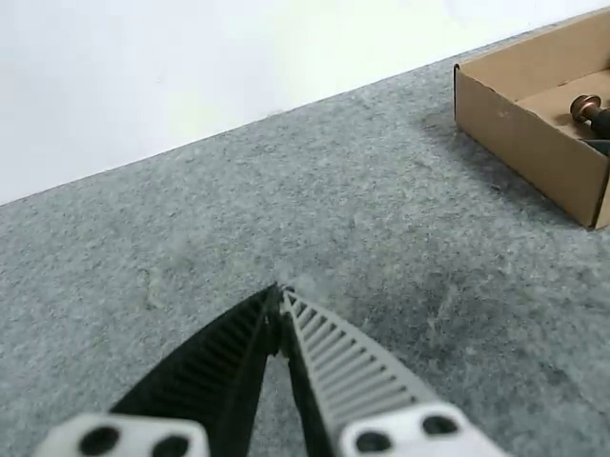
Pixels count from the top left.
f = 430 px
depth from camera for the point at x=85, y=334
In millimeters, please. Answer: 281 mm
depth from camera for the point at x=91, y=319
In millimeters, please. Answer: 290 mm
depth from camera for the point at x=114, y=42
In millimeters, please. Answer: 379 mm
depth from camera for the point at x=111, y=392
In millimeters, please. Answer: 241 mm
